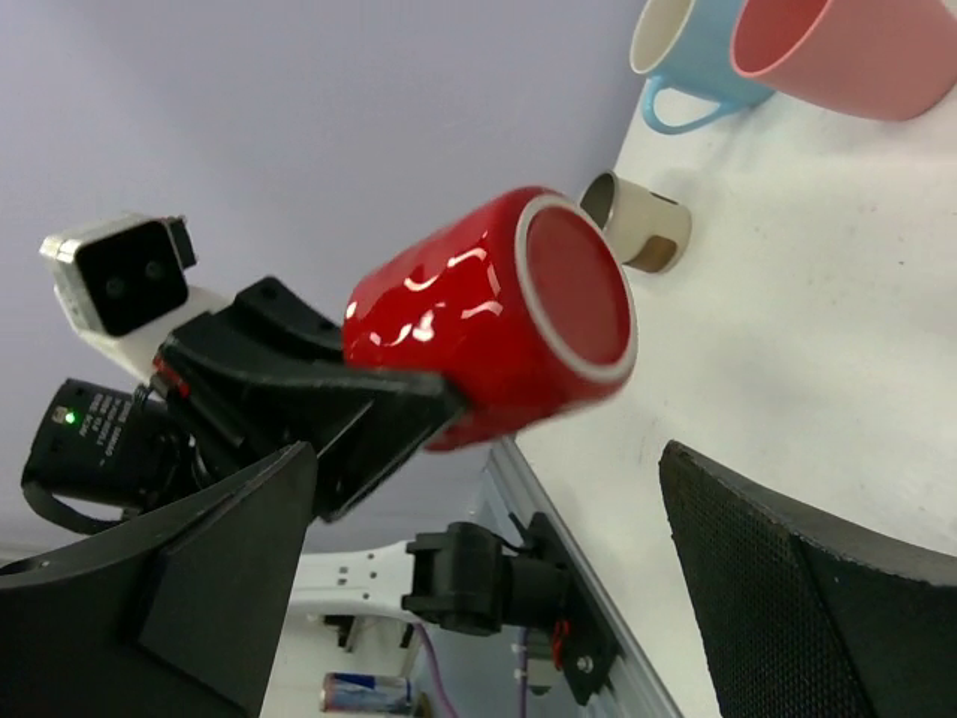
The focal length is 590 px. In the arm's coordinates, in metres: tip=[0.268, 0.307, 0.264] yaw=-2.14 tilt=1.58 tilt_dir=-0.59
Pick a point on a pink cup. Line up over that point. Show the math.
Pink cup: at (865, 59)
Spot straight below the gripper: right of the image
Gap right in the image ~ 0.080 m (as if seen from straight overhead; perspective puts the point's pixel left of the landing spot)
Gap up in the image ~ 0.230 m
Image right, in the arm's axes = (cos(yaw), sin(yaw)) = (cos(-2.14), sin(-2.14)) = (-0.539, -0.842)
Image up, in the arm's axes = (-sin(yaw), cos(yaw)) = (0.842, -0.539)
Move = gap right * image right + gap up * image up = 0.080 * (-0.539, -0.842) + 0.230 * (0.842, -0.539) = (0.151, -0.191) m
New position = tip + move = (0.268, 0.307) + (0.151, -0.191) = (0.419, 0.116) m
Length of the move = sqrt(0.151**2 + (-0.191)**2) = 0.243 m
Lined up before the move (within 0.02 m)? 0.243 >= 0.02, so no
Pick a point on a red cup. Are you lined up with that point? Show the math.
Red cup: at (510, 302)
Spot straight below the gripper: right of the image
Gap right in the image ~ 0.002 m
Gap up in the image ~ 0.053 m
Image right, in the arm's axes = (cos(yaw), sin(yaw)) = (cos(-2.14), sin(-2.14)) = (-0.539, -0.842)
Image up, in the arm's axes = (-sin(yaw), cos(yaw)) = (0.842, -0.539)
Move = gap right * image right + gap up * image up = 0.002 * (-0.539, -0.842) + 0.053 * (0.842, -0.539) = (0.044, -0.030) m
New position = tip + move = (0.268, 0.307) + (0.044, -0.030) = (0.312, 0.277) m
Length of the move = sqrt(0.044**2 + (-0.030)**2) = 0.053 m
Lined up (within 0.02 m)? 0.053 >= 0.02, so no
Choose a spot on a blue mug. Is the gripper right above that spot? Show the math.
Blue mug: at (682, 36)
Spot straight below the gripper: right of the image
Gap right in the image ~ 0.025 m (as if seen from straight overhead; perspective puts the point's pixel left of the landing spot)
Gap up in the image ~ 0.362 m
Image right, in the arm's axes = (cos(yaw), sin(yaw)) = (cos(-2.14), sin(-2.14)) = (-0.539, -0.842)
Image up, in the arm's axes = (-sin(yaw), cos(yaw)) = (0.842, -0.539)
Move = gap right * image right + gap up * image up = 0.025 * (-0.539, -0.842) + 0.362 * (0.842, -0.539) = (0.291, -0.216) m
New position = tip + move = (0.268, 0.307) + (0.291, -0.216) = (0.559, 0.091) m
Length of the move = sqrt(0.291**2 + (-0.216)**2) = 0.362 m
Lined up (within 0.02 m)? 0.362 >= 0.02, so no
